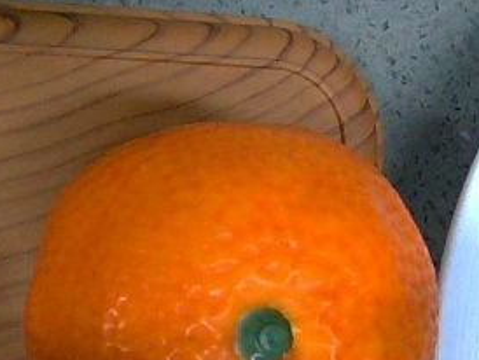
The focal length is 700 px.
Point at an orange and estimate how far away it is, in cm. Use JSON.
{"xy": [231, 306], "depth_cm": 10.1}
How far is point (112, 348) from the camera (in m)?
0.103
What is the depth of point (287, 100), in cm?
17.4
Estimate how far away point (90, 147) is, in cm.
16.7
